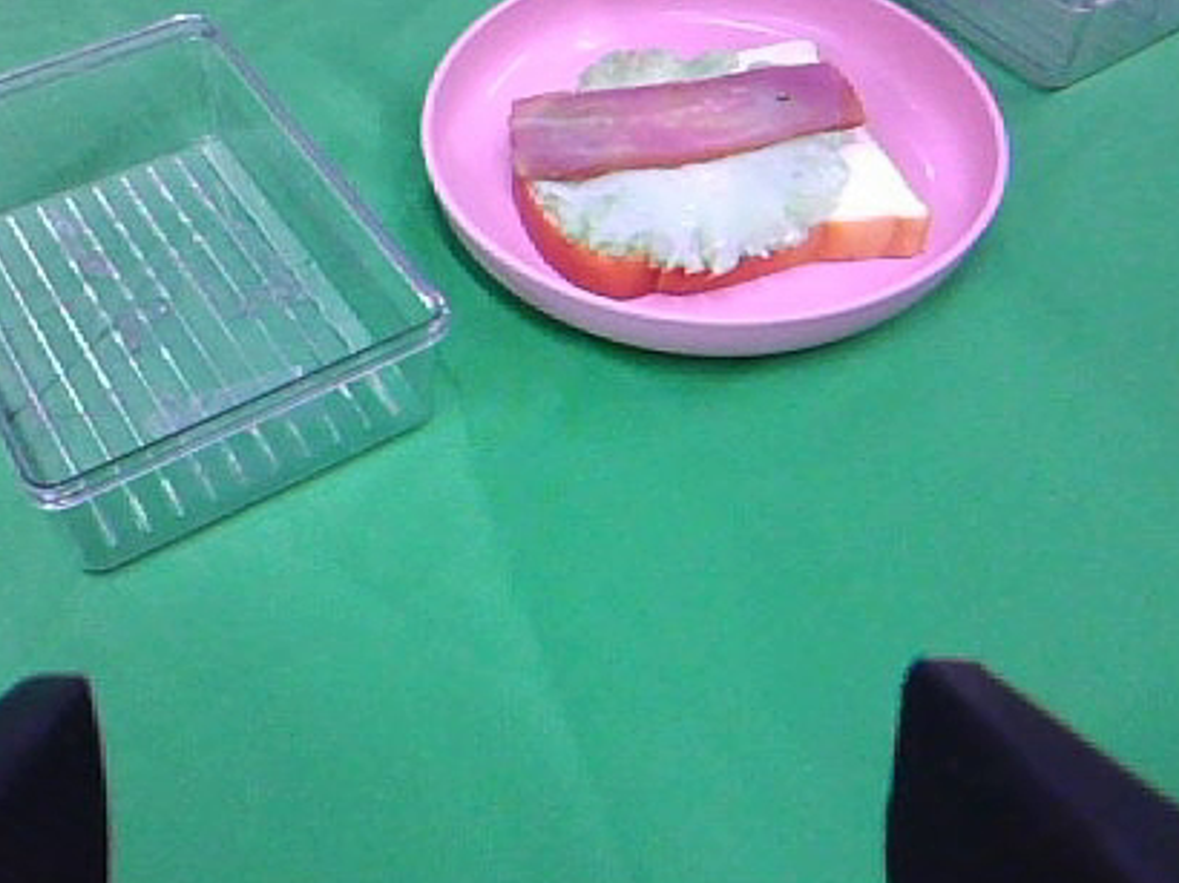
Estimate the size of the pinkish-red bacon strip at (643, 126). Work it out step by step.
Actual size: about 12.7 cm
Edges: (513, 142), (858, 100)
Apparent size = sqrt((858 - 513)^2 + (142 - 100)^2) = 348 px
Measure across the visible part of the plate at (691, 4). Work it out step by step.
Actual size: about 20.7 cm
Edges: (423, 135), (1006, 172)
Apparent size = sqrt((1006 - 423)^2 + (172 - 135)^2) = 584 px
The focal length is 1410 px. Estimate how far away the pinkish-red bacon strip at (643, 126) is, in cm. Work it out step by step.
Distance = focal length * actual size / apparent size = 1410 * 12.7 / 348 = 51.5 cm
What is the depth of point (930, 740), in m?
0.111
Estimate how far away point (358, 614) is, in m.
0.418
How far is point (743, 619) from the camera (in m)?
0.416
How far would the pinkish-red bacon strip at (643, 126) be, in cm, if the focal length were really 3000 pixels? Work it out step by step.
Distance = focal length * actual size / apparent size = 3000 * 12.7 / 348 = 109.5 cm
